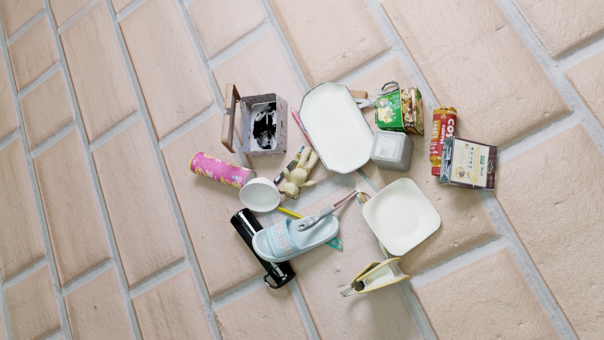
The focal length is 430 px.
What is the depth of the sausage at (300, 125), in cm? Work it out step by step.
Edge pixels: (291, 107), (311, 146)
Actual size parallel to the image plane ≈ 12.9 cm
Size in the image = √((311 − 291)² + (146 − 107)²) = 44 px
Depth = focal length × actual size / size in the image = 430 × 12.9 / 44 = 126.1 cm
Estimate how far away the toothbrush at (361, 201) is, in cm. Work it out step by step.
Edge pixels: (360, 192), (391, 257)
Actual size parallel to the image plane ≈ 18.8 cm
Size in the image = √((391 − 360)² + (257 − 192)²) = 72 px
Depth = focal length × actual size / size in the image = 430 × 18.8 / 72 = 112.3 cm
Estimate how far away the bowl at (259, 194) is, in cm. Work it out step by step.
Edge pixels: (239, 195), (280, 195)
Actual size parallel to the image plane ≈ 12.0 cm
Size in the image = 280 − 239 = 41 px
Depth = focal length × actual size / size in the image = 430 × 12.0 / 41 = 125.9 cm
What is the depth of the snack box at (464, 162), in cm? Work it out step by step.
Edge pixels: (440, 162), (496, 162)
Actual size parallel to the image plane ≈ 13.6 cm
Size in the image = 496 − 440 = 56 px
Depth = focal length × actual size / size in the image = 430 × 13.6 / 56 = 104.4 cm
